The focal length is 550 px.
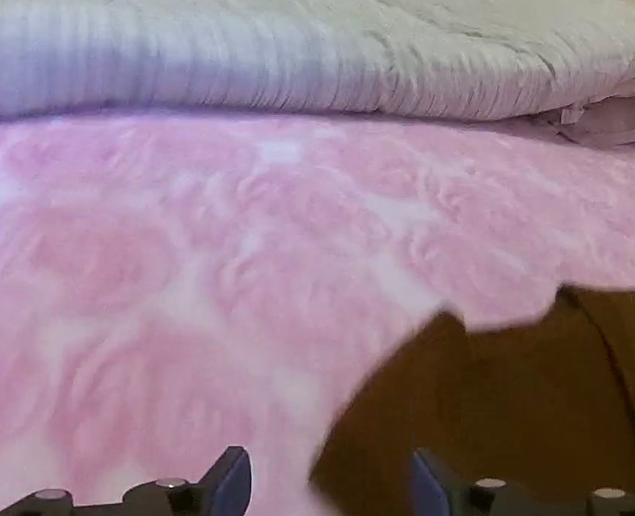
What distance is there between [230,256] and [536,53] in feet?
2.148

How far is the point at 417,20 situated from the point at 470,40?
128mm

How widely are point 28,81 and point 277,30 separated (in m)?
0.272

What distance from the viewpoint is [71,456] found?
0.203 m

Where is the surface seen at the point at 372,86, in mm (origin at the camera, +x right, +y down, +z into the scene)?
(64, -208, 636)

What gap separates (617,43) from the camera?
805 mm

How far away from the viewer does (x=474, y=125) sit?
30.05 inches

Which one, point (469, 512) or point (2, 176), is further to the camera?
point (2, 176)

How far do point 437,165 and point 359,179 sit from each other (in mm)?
126

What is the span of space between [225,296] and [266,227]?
0.089 metres

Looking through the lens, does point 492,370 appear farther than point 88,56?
No

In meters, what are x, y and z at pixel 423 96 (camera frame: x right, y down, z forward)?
(0.135, -0.211, 0.679)

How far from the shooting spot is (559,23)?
32.82 inches

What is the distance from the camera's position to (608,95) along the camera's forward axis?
2.838 feet

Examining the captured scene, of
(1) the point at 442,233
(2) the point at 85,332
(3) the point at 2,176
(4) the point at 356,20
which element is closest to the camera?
(2) the point at 85,332

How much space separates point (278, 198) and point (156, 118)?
17.8 centimetres

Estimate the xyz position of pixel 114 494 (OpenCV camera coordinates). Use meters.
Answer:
(-0.082, 0.092, 0.193)

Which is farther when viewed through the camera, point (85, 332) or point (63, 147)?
point (63, 147)

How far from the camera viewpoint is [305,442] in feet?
0.789

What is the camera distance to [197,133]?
0.503 m

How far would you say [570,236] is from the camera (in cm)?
52.5

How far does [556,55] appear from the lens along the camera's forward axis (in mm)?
770

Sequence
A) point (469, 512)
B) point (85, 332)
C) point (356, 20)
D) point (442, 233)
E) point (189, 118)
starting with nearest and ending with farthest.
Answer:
point (469, 512) < point (85, 332) < point (442, 233) < point (189, 118) < point (356, 20)
